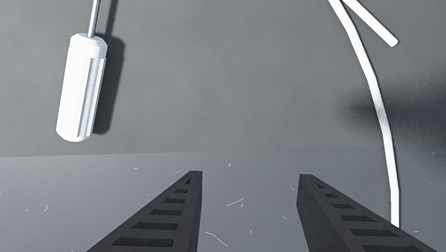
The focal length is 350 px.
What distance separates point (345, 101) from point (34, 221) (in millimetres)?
248

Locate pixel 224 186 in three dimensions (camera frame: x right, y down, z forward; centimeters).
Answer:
(0.1, 4.4, 25.2)

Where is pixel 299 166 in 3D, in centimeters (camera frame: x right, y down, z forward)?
(5.4, 2.9, 24.5)

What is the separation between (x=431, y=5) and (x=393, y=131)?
3.19 inches

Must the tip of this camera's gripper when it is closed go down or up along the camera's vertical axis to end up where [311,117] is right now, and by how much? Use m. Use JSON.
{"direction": "up", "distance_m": 0.026}

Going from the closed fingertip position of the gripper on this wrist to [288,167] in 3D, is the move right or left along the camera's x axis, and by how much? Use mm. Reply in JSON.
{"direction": "right", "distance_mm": 37}

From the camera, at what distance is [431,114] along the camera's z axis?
0.745 feet

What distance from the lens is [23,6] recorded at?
21.3 centimetres

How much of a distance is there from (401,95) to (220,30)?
0.124 meters

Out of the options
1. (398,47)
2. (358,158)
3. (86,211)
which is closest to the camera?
(398,47)

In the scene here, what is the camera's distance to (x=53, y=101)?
0.764 feet

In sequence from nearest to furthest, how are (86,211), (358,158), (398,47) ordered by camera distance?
(398,47) → (358,158) → (86,211)

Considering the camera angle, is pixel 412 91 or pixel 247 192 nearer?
pixel 412 91

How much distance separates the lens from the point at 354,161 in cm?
24.2

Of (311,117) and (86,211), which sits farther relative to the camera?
(86,211)

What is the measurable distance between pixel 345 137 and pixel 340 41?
64 mm

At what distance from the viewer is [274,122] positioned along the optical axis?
233 millimetres

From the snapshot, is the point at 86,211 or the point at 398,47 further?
the point at 86,211

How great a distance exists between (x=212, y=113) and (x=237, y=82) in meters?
0.027

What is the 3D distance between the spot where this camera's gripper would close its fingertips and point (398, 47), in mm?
158

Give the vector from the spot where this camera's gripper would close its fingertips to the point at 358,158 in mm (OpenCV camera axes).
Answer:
(85, 2, 128)

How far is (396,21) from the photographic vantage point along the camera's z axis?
8.21 inches

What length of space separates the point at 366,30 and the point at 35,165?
0.799ft

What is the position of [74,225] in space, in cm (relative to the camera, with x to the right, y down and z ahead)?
(-11.5, 7.7, 26.7)

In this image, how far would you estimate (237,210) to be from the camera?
0.847 ft

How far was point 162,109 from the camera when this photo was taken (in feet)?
0.761

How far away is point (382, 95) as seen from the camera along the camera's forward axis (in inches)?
8.82
